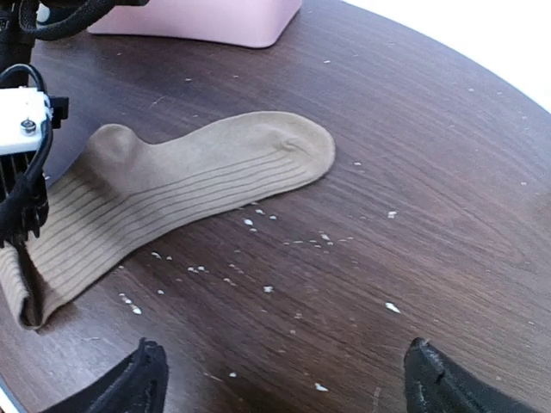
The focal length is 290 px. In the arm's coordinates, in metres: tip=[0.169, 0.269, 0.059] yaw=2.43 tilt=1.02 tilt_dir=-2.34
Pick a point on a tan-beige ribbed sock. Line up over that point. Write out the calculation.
Tan-beige ribbed sock: pixel (129, 191)
Spot straight below the gripper: (275, 367)
Gap right in the image ≈ -0.102 m
Gap up in the image ≈ 0.104 m
Image right, in the arm's axes = (cos(yaw), sin(yaw)) = (cos(2.43), sin(2.43)) = (-0.757, 0.653)
Image up, in the arm's axes = (-sin(yaw), cos(yaw)) = (-0.653, -0.757)
Move = gap right * image right + gap up * image up = -0.102 * (-0.757, 0.653) + 0.104 * (-0.653, -0.757) = (0.009, -0.145) m
Goal = tip + move = (0.169, 0.269) + (0.009, -0.145) = (0.178, 0.124) m
Length of the move = sqrt(0.009^2 + (-0.145)^2) = 0.145 m
Lined up before moving (within 0.02 m)? 0.145 >= 0.02, so no
